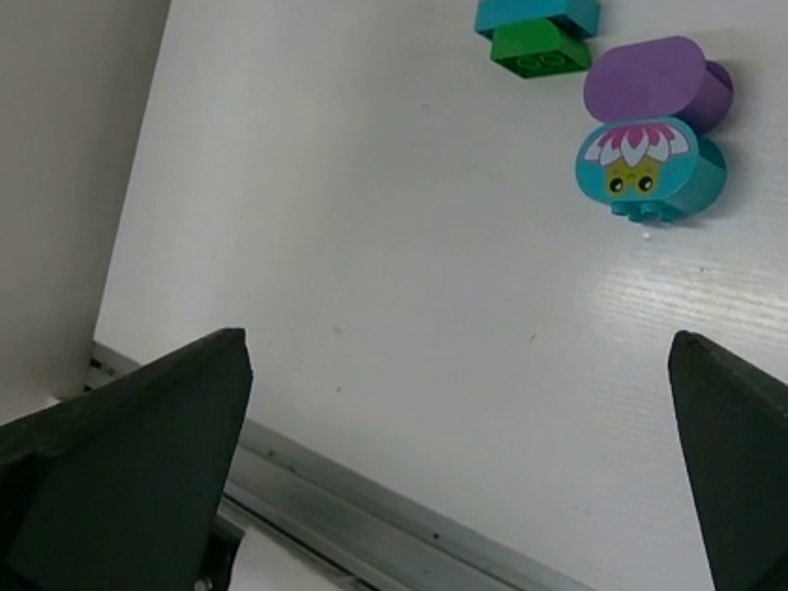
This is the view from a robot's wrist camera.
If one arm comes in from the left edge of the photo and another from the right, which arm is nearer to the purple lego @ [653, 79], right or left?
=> right
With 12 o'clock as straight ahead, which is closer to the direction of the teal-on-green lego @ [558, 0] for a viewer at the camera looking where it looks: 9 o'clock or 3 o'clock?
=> 3 o'clock
